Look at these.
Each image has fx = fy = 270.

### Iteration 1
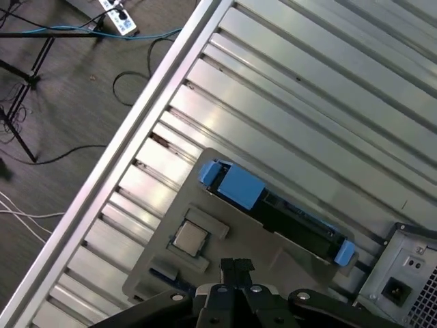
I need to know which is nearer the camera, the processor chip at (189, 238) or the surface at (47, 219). the processor chip at (189, 238)

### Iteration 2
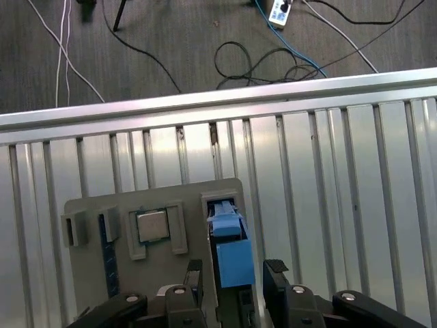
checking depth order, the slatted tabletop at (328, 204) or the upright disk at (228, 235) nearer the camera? the upright disk
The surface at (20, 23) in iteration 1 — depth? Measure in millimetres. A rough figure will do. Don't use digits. one thousand one hundred seventy-six millimetres
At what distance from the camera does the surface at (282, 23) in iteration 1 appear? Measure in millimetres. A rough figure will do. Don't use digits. three hundred forty-eight millimetres
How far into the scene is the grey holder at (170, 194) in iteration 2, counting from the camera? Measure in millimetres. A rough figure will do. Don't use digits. three hundred twelve millimetres
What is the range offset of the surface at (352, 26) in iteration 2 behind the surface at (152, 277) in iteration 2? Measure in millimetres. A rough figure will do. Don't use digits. eight hundred ninety-two millimetres
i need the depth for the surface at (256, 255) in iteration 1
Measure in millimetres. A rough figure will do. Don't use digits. three hundred twenty-eight millimetres
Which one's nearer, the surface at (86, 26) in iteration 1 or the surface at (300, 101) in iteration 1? the surface at (300, 101) in iteration 1
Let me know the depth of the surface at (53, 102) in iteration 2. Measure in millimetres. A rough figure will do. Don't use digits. one thousand one hundred seventy millimetres
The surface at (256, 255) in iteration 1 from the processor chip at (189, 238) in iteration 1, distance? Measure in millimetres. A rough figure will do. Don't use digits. eighty-four millimetres
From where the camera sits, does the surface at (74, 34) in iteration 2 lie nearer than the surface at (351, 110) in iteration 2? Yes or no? no
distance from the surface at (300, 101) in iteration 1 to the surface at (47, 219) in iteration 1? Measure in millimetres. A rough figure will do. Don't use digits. one thousand two hundred twenty-nine millimetres
